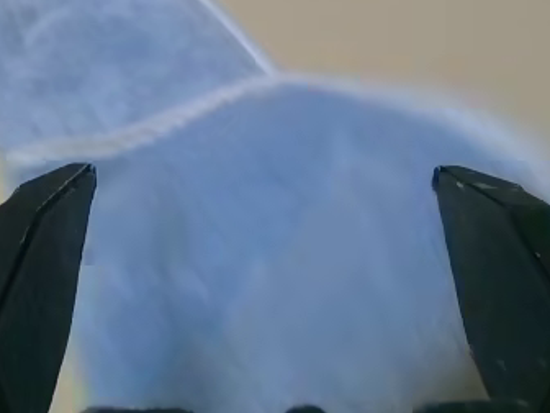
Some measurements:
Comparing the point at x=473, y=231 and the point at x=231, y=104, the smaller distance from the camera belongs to the point at x=473, y=231.
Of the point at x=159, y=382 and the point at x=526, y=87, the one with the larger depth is the point at x=526, y=87.
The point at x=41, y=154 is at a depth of 23.1 cm.
